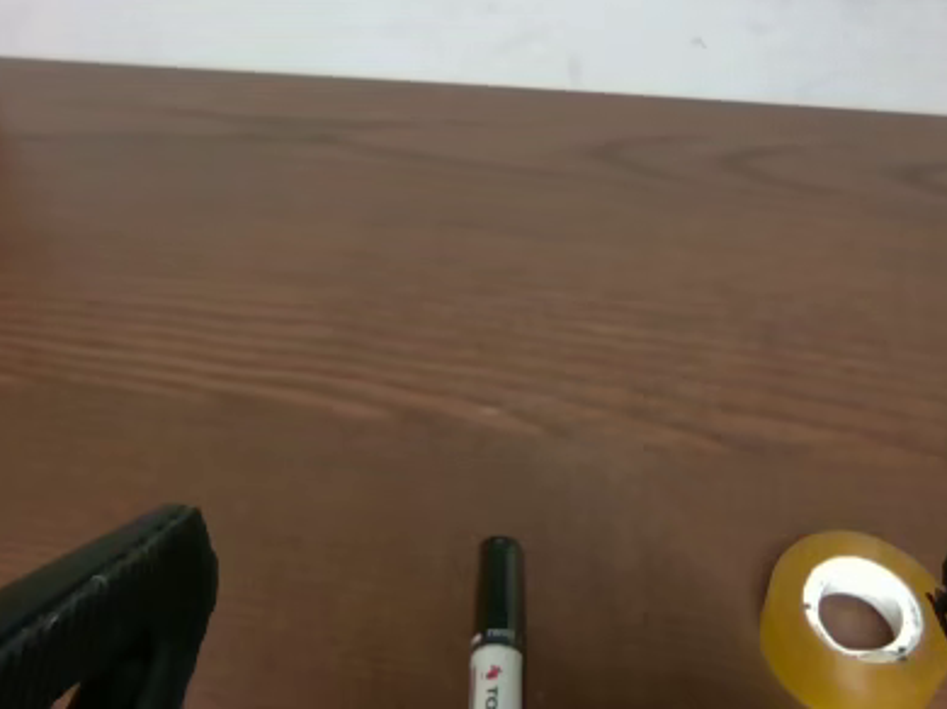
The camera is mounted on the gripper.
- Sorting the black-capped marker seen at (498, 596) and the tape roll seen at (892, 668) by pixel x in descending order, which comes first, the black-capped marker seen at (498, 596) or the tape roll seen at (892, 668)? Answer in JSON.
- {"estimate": "the tape roll"}
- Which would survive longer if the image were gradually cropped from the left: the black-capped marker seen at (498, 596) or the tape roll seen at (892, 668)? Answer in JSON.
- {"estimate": "the tape roll"}
